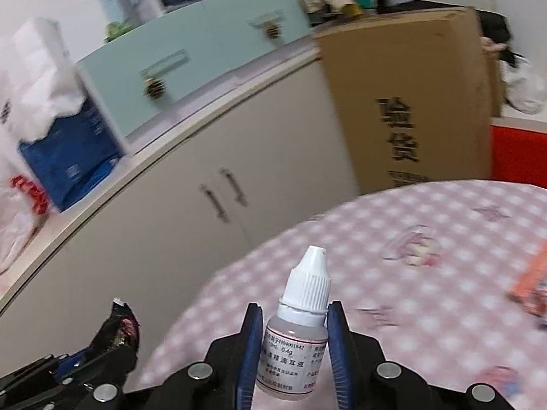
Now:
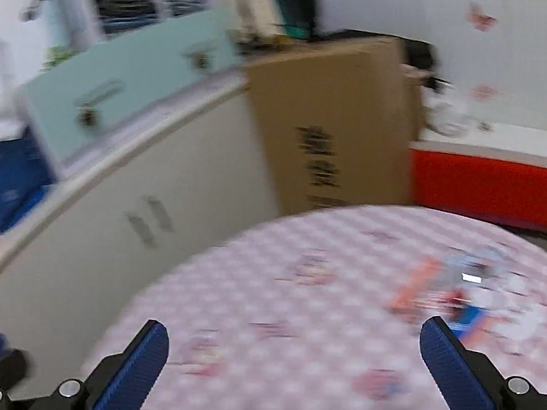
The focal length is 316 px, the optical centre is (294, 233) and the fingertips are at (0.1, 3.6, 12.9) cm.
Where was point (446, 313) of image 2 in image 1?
out of view
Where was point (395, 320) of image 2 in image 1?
[513, 310]
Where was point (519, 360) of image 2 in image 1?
out of view
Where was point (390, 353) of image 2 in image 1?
[509, 348]
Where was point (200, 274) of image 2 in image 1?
[288, 250]
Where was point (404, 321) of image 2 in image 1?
[524, 311]
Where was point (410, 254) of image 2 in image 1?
[522, 235]
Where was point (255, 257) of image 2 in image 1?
[352, 233]
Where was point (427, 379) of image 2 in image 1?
out of view
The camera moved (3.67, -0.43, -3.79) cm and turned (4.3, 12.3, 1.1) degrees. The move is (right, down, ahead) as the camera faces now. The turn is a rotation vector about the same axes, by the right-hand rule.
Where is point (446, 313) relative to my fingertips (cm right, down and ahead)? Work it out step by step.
In image 1: out of view, so can't triangulate
Depth by eye ≈ 25.0 cm
Right of the camera ≈ 13.4 cm
Down from the camera ≈ 7.1 cm
From the fingertips = (right, down, depth) - fingertips = (13.4, 7.1, 25.0) - (0.1, 3.6, 12.9) = (13.3, 3.5, 12.1) cm
Between the fingers? no
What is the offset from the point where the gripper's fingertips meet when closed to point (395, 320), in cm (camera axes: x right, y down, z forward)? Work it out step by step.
In image 1: (513, 310)
Lens distortion: too large to triangulate
Depth by eye ≈ 26.0 cm
Right of the camera ≈ 8.8 cm
Down from the camera ≈ 7.6 cm
From the fingertips = (right, down, depth) - fingertips = (8.8, 7.6, 26.0) - (0.1, 3.6, 12.9) = (8.7, 4.0, 13.1) cm
Between the fingers? no
